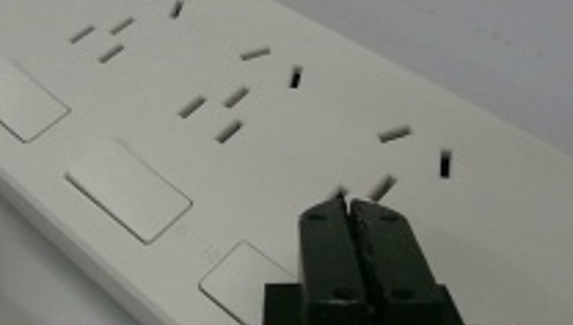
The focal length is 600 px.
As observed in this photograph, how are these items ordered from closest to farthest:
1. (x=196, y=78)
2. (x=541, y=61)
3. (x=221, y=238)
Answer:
(x=221, y=238) → (x=196, y=78) → (x=541, y=61)

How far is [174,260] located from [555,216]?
0.079 metres

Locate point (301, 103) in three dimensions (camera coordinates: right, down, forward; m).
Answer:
(0.004, -0.014, 0.146)

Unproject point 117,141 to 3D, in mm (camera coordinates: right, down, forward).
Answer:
(-40, -5, 142)

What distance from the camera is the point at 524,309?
11.1cm

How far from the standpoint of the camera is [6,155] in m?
0.143

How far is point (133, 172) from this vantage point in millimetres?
136

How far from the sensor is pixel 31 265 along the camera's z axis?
0.494ft

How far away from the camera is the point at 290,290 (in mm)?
87

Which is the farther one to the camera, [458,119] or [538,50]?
[538,50]

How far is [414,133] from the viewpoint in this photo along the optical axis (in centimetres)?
13.9

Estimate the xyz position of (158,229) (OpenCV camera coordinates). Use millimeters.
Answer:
(-27, 14, 127)

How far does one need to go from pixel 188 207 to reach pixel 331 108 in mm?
42

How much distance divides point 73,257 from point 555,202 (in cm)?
10.9

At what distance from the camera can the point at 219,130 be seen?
143mm

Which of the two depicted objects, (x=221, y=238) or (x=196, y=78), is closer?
(x=221, y=238)

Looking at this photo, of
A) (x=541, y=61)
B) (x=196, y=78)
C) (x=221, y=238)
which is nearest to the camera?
(x=221, y=238)

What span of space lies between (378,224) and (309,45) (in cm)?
7.9

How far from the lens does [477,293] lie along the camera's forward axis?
0.113 metres

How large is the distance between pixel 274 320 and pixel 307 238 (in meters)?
0.014

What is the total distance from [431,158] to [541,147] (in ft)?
0.082

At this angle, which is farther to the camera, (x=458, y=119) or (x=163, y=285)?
(x=458, y=119)

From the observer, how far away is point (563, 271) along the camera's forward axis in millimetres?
115
